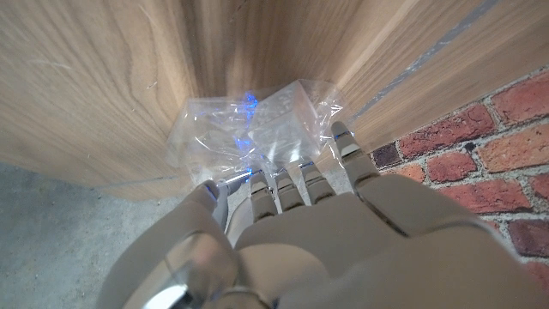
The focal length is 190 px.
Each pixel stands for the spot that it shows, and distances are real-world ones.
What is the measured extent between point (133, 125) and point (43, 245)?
0.68 m

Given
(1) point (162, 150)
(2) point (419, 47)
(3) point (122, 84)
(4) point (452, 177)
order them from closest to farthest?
(3) point (122, 84), (2) point (419, 47), (1) point (162, 150), (4) point (452, 177)

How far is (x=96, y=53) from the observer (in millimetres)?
112

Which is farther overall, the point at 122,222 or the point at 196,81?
the point at 122,222

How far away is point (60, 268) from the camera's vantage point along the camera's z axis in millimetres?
539

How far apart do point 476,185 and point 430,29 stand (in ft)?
1.31

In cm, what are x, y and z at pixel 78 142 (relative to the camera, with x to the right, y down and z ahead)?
(-19.0, -1.5, 18.9)

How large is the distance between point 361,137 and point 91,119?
36.3cm

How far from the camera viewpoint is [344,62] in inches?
6.32

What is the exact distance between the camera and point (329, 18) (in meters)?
0.12

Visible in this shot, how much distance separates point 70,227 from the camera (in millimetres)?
568

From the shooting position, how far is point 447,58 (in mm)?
185

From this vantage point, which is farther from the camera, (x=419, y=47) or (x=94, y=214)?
(x=94, y=214)

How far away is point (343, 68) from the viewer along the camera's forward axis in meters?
0.17

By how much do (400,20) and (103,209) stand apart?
810 millimetres

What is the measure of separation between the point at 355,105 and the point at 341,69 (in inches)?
2.95

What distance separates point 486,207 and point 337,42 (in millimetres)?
467

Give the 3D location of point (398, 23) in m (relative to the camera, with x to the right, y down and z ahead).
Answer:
(0.091, -0.089, 0.136)

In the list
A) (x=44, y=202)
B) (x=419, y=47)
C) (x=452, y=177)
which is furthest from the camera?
(x=44, y=202)

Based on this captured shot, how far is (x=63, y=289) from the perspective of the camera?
1.750 feet

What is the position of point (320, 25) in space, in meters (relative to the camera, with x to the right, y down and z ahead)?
(0.033, -0.081, 0.125)

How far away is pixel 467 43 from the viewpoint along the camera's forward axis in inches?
6.73
